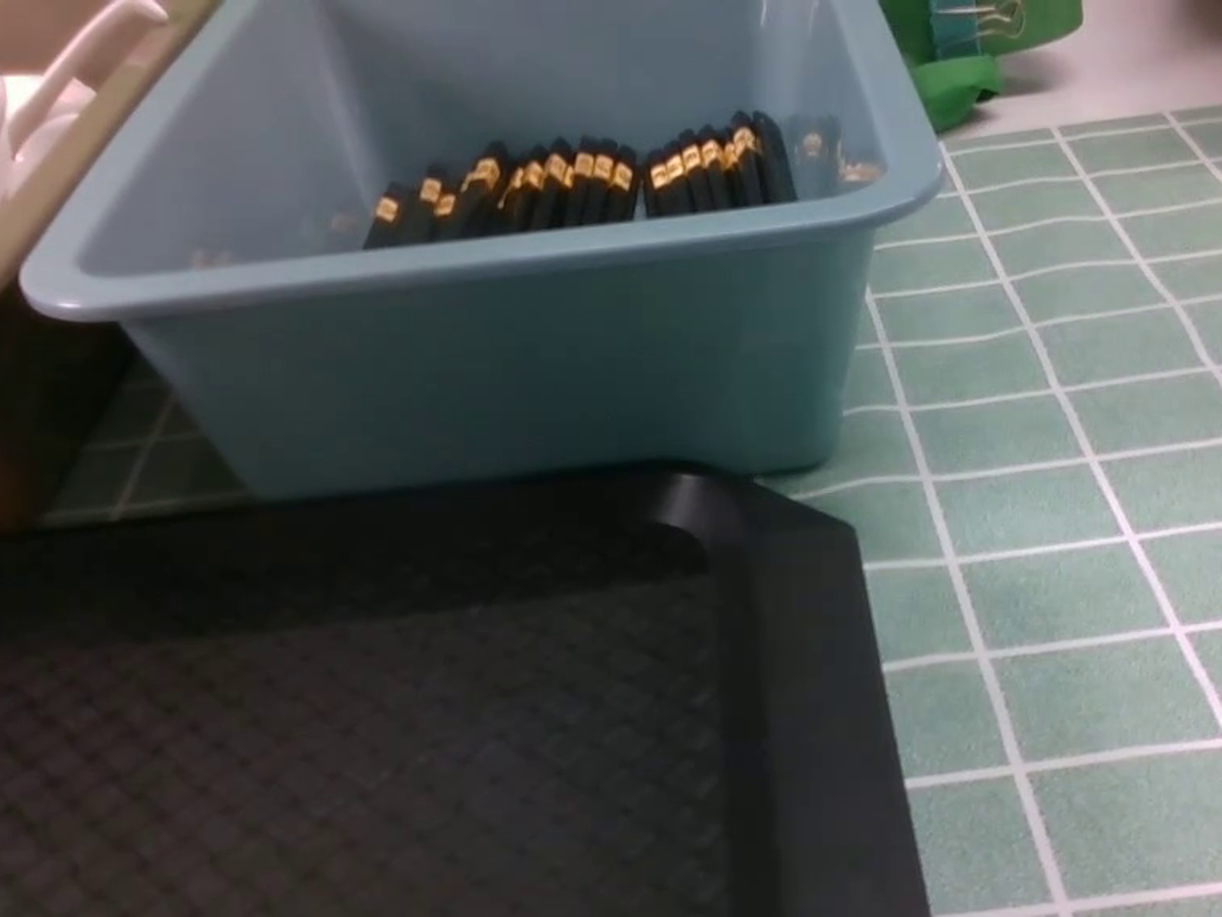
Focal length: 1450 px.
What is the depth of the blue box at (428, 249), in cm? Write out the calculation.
Actual span ≈ 20.8 cm
Opposite edges: (34, 249), (870, 249)
Span in pixels = 870 - 34 = 836 px
Distance from the camera = focal length × actual span / span in pixels = 1450 × 20.8 / 836 = 36.1 cm
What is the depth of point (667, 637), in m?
0.35
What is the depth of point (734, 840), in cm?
30.0
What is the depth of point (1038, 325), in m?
0.45
